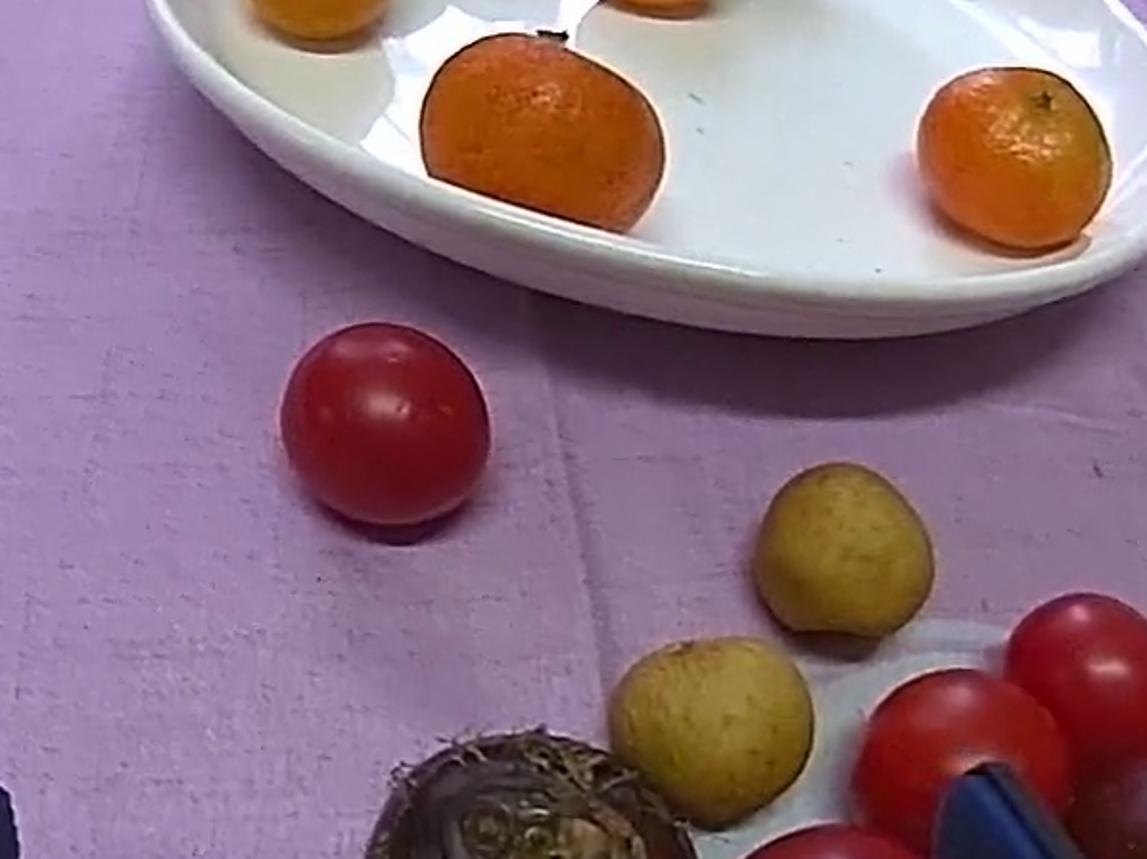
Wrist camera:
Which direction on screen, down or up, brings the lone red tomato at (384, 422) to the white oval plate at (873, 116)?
up
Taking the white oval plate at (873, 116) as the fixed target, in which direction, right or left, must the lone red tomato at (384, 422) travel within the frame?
right
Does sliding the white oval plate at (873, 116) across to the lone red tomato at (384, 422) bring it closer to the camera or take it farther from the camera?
closer
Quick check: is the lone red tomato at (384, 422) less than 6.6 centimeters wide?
yes
